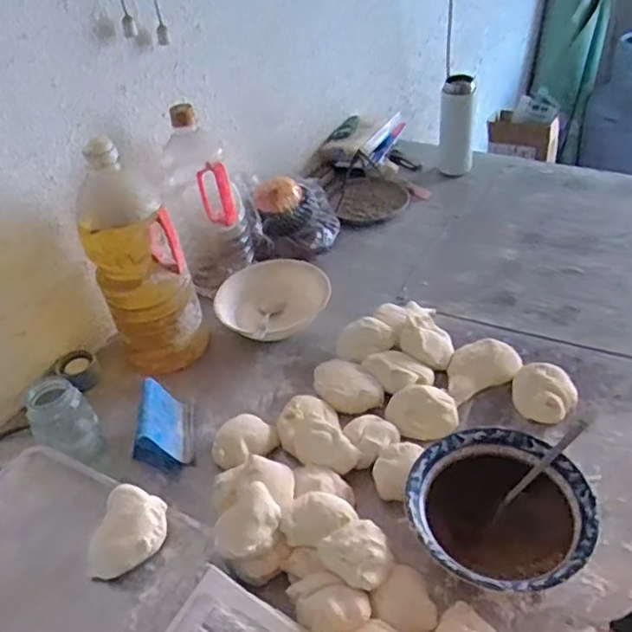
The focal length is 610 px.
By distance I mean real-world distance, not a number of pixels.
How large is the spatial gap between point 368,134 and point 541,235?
43.1cm

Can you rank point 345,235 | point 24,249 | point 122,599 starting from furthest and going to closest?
point 345,235
point 24,249
point 122,599

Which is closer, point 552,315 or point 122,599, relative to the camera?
point 122,599

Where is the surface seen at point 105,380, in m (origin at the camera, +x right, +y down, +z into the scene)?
(-0.298, 0.091, 0.862)

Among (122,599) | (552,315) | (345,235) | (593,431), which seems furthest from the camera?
(345,235)

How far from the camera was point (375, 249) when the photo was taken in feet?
3.48

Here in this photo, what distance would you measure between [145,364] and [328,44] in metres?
0.71

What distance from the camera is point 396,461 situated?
660 mm

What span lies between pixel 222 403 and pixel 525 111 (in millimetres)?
1151

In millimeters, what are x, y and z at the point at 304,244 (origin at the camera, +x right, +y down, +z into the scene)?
(-20, -122, 1046)

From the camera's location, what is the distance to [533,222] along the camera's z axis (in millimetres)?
1094

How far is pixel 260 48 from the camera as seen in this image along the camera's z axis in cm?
104.3

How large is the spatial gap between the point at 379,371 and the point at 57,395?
0.39 metres

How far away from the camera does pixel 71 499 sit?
0.58m

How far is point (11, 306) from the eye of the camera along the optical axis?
2.567 ft

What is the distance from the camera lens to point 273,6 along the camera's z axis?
3.308 feet

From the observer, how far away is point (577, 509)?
58.7 cm

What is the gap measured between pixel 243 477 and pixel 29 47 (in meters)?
0.55

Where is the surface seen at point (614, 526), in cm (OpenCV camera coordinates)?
(30.0, 21.2, 61.4)

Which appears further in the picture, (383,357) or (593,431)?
(383,357)

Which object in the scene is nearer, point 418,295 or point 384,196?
point 418,295

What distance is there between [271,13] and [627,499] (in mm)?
885

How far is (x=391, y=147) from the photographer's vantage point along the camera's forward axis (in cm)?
129.2
